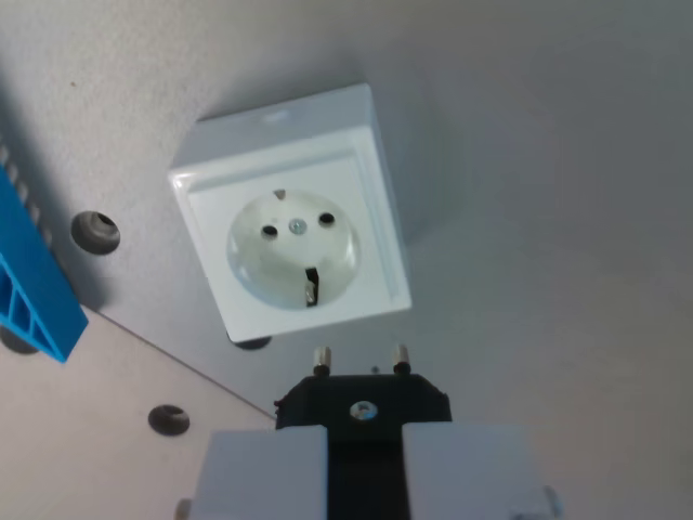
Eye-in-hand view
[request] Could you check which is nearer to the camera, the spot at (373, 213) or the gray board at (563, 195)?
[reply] The spot at (373, 213).
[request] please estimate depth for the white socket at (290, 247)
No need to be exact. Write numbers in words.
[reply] Two hundred fifteen millimetres.
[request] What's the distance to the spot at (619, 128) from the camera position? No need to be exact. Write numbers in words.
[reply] Two hundred thirty millimetres.
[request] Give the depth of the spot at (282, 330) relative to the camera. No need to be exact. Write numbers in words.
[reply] Two hundred eleven millimetres.
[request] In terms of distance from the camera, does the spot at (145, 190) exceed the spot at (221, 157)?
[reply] Yes.
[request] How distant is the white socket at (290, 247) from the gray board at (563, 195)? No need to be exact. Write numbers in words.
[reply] One hundred three millimetres.
